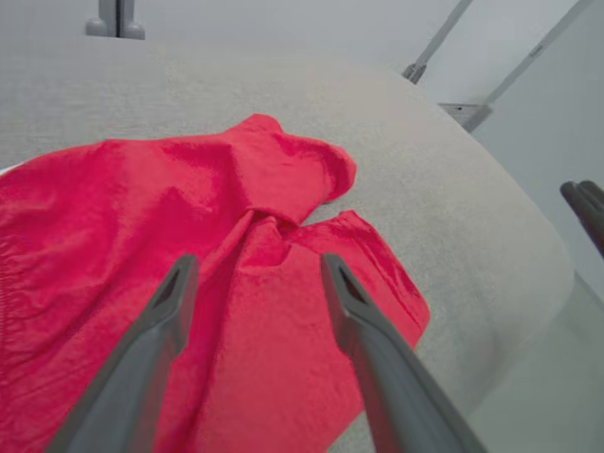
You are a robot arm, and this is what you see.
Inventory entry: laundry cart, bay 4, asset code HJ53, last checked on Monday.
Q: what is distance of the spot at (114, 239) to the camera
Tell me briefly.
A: Close to 15.8 cm.
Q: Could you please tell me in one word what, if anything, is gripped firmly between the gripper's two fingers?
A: Nothing
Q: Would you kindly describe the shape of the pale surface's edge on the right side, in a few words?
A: Smoothly curved and rounded
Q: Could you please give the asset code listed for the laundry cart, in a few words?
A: HJ53
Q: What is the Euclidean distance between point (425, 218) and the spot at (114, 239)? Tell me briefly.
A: Around 31.5 cm.
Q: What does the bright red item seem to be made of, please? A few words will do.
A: Soft woven fabric
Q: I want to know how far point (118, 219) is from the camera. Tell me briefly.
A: That's 16.2 cm.
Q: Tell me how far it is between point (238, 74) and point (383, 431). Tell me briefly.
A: roughly 39.6 cm
